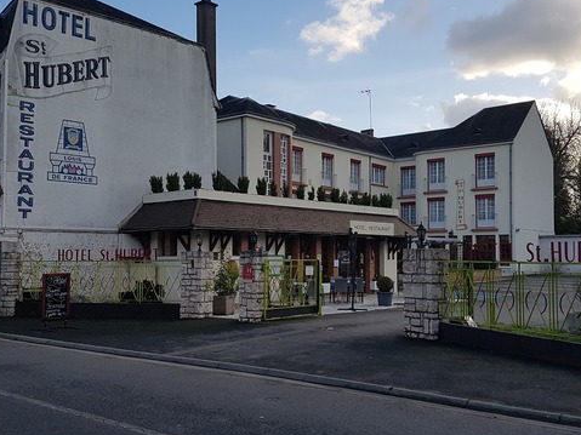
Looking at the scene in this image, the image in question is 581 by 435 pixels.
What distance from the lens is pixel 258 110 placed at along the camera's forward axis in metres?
33.7

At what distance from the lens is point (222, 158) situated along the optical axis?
1341 inches

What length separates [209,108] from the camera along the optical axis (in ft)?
93.2

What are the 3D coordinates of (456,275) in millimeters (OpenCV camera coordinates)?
(3623, 1269, 13334)

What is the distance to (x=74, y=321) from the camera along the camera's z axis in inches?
750

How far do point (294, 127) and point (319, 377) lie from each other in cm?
2638

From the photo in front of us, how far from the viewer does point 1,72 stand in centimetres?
2175

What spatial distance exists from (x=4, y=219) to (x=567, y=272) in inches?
703

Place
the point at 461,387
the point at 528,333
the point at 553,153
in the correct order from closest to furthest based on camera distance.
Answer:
the point at 461,387 → the point at 528,333 → the point at 553,153

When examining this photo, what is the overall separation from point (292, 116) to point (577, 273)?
33036mm

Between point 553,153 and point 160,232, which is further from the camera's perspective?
point 553,153

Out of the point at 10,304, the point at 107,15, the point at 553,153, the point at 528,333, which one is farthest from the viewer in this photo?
the point at 553,153

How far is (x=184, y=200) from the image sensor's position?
2325 centimetres

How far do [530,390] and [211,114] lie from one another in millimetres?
22011

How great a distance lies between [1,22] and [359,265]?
1835 centimetres

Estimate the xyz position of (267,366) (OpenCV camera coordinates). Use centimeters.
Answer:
(-42, 272, 1126)

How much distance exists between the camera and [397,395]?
29.9 ft

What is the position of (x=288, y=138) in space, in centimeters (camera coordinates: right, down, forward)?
(-13, -452, 3550)

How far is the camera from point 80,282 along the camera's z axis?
2135cm

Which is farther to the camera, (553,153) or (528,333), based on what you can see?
(553,153)

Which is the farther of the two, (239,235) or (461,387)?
(239,235)

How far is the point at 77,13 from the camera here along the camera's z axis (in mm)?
23923

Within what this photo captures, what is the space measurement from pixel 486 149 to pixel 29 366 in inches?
1517
